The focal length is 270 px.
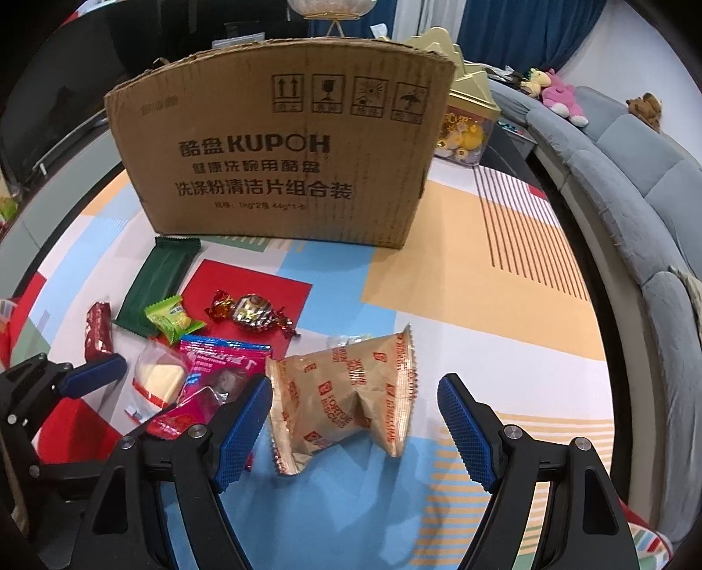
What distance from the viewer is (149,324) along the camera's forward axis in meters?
0.150

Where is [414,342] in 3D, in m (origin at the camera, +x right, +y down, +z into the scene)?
(0.039, 0.026, 0.172)

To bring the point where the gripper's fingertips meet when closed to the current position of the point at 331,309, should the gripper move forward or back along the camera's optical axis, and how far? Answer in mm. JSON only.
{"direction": "forward", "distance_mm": 51}

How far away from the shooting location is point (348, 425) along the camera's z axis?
4.39 inches

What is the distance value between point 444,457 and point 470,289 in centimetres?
12.8

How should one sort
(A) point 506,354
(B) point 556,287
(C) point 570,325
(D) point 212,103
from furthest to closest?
(B) point 556,287 > (C) point 570,325 > (A) point 506,354 > (D) point 212,103

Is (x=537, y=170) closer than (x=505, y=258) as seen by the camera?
No

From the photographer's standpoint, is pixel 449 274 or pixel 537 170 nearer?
pixel 449 274

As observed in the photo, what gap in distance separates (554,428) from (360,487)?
5.65 inches

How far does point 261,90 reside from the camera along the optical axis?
105 millimetres

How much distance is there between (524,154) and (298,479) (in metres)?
1.782

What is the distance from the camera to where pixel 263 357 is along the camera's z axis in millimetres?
147

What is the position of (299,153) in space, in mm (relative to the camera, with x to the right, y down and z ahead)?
(-33, -89, 142)

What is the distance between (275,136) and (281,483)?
194 mm

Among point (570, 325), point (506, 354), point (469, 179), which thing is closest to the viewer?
point (506, 354)

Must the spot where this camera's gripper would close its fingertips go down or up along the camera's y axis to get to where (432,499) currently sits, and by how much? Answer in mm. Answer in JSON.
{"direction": "down", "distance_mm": 74}

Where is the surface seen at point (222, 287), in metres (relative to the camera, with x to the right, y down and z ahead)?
(-0.097, -0.011, 0.182)

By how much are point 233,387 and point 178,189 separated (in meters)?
0.152

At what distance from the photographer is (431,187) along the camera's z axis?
10.90 inches

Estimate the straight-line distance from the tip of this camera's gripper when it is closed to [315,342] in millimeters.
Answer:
46

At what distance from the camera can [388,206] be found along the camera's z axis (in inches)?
6.93

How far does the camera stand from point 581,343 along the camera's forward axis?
183 millimetres

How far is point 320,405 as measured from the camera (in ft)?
0.362

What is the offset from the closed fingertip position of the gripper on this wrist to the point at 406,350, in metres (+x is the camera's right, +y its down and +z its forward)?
(0.025, -0.012, 0.002)

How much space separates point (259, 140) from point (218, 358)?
5.01 inches

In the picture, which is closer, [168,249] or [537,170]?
[168,249]

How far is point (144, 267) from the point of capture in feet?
0.572
